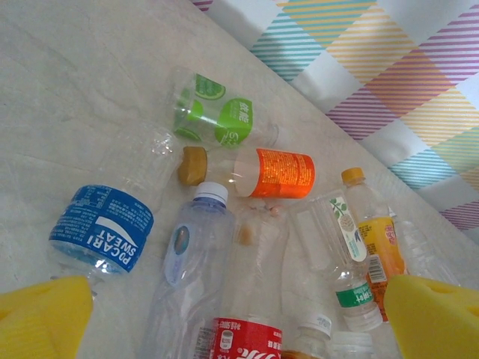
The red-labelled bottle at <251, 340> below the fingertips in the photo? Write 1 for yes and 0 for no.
1
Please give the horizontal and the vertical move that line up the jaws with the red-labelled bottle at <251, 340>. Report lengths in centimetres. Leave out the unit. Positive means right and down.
[1.2, 13.9]
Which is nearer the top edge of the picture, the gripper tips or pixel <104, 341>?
the gripper tips
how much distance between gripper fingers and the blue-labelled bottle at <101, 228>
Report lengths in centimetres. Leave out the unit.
13.0
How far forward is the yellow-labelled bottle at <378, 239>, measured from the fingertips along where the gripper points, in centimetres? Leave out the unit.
23.6
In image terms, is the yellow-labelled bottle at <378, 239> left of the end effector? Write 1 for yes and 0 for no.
0
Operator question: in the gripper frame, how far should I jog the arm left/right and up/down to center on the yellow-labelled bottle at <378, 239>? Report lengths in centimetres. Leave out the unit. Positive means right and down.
[18.4, 16.1]
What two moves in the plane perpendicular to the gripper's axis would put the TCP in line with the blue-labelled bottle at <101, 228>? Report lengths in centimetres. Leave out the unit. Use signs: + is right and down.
[-8.7, 3.8]
